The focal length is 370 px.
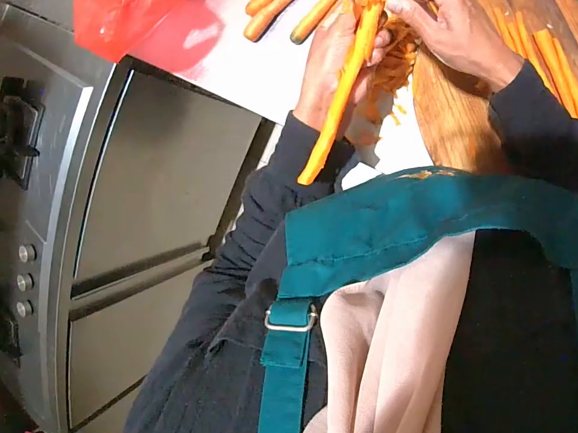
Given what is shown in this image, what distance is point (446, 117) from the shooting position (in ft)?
1.308

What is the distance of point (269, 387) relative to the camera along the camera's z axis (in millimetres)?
187

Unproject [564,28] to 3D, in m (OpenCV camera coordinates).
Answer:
(0.345, -0.233, 0.329)

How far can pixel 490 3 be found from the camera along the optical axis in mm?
358

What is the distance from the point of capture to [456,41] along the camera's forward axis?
0.249 metres

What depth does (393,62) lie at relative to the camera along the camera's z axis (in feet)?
1.367

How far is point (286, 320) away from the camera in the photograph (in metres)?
0.212

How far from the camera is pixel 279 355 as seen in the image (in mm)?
197

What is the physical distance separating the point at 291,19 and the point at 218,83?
0.137 m

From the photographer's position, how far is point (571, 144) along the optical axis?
0.833ft

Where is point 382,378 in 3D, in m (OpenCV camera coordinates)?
(0.040, 0.076, 0.157)

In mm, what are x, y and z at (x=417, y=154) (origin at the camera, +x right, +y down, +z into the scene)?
(153, -73, 420)

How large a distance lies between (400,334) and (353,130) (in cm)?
33.4

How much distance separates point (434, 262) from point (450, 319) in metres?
0.042

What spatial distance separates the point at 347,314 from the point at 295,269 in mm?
67

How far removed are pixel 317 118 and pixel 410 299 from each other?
0.187 m

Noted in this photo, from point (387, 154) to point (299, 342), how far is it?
0.299 m

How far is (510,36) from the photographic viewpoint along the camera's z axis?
0.351m
